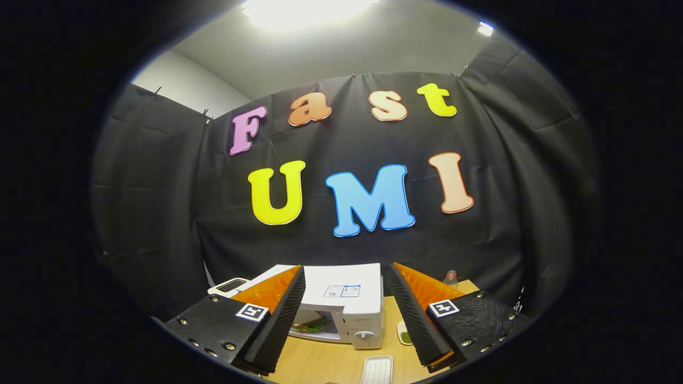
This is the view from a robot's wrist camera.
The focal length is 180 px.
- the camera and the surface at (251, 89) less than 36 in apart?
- no
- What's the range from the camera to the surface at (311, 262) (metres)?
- 0.705 m
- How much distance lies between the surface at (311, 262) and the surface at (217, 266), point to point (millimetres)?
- 608 mm
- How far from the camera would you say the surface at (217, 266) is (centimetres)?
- 71.2 cm
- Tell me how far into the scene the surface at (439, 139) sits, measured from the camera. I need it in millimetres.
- 660 mm
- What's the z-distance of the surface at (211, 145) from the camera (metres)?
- 0.858 m
